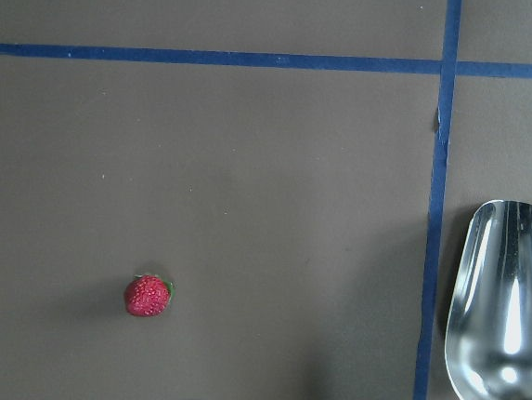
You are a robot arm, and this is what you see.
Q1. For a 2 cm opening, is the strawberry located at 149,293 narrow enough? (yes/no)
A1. no

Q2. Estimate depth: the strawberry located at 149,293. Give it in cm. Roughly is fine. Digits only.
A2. 32

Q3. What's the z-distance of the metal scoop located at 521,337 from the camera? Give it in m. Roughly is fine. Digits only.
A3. 0.30

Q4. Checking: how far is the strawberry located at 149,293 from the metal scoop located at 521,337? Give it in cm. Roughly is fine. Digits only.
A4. 27

